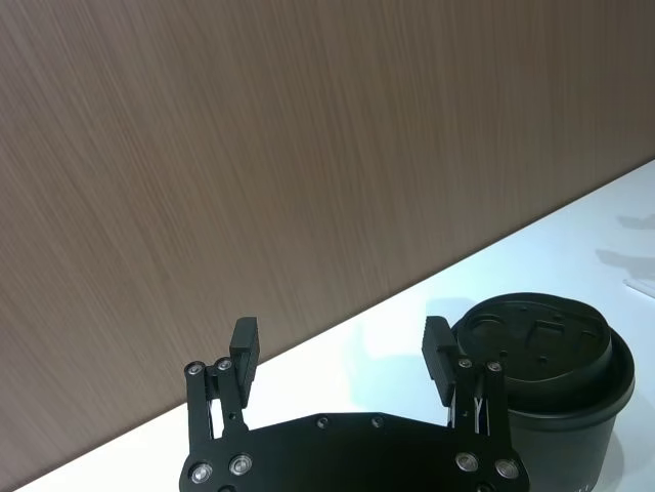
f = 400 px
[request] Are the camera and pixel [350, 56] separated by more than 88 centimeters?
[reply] No.
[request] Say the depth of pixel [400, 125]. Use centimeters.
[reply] 40.4 centimeters.
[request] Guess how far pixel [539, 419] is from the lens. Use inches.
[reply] 7.0 inches.
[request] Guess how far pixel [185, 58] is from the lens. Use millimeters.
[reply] 307 millimeters.
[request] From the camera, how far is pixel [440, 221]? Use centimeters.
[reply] 46.4 centimeters.
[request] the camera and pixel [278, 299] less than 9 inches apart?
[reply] No.
